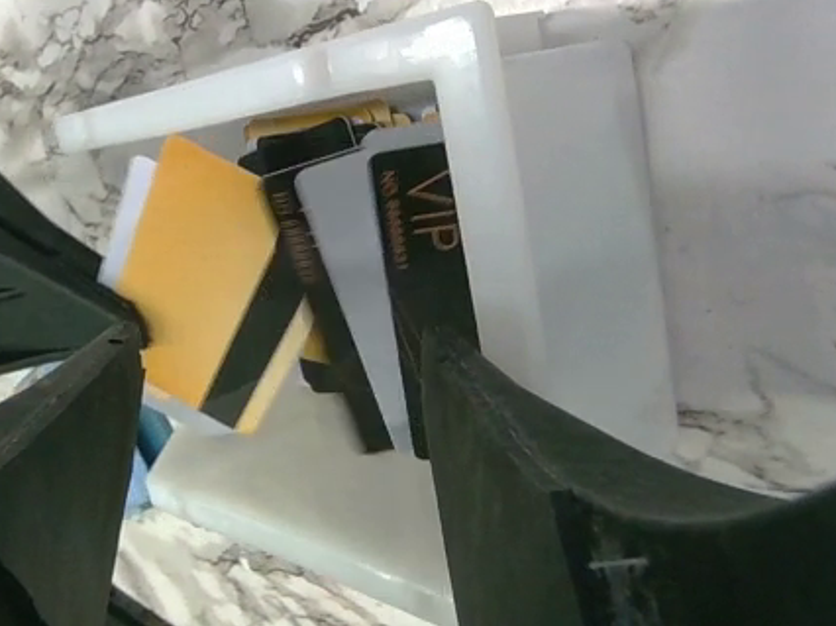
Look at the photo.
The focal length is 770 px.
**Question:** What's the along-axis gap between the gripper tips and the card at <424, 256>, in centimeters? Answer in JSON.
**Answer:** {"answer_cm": 2}

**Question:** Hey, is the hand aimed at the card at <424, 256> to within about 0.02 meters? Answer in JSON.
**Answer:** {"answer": false}

